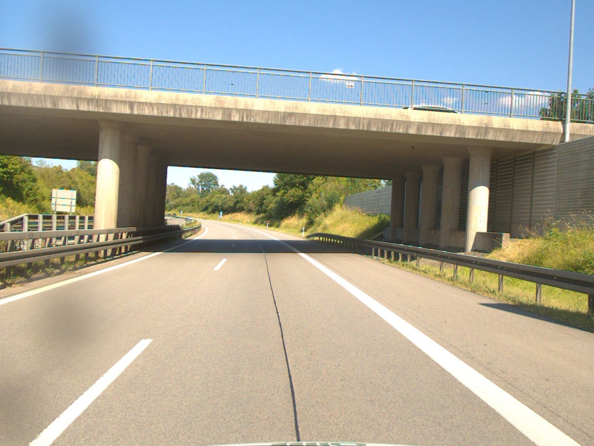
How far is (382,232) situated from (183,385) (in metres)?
42.4

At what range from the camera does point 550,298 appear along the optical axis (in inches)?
560

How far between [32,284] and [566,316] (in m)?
12.1

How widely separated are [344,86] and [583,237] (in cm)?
1041

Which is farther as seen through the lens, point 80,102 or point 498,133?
point 498,133

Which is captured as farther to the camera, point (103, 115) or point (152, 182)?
point (152, 182)

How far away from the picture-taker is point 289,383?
19.3ft

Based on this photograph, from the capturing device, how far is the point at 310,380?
5.95 m

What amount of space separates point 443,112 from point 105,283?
51.1 ft

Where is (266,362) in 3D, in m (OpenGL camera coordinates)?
(-0.34, -1.49, -6.71)

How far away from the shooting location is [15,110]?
79.3 feet

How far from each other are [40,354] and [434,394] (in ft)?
14.9

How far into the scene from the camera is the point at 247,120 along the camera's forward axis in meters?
23.8

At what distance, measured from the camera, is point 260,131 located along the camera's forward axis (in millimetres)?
26163

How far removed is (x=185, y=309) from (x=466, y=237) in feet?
64.7

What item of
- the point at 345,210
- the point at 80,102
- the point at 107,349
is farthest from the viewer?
the point at 345,210

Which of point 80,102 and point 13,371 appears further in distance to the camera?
point 80,102

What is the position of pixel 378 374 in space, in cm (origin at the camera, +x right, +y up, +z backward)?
(83, -148, -617)

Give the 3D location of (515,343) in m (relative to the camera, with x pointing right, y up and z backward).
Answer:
(2.85, -1.49, -7.87)

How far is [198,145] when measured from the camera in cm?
3134

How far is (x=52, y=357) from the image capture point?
22.7 ft

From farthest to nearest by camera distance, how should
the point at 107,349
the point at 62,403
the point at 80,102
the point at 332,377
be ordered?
the point at 80,102
the point at 107,349
the point at 332,377
the point at 62,403

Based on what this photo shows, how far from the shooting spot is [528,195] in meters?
27.4
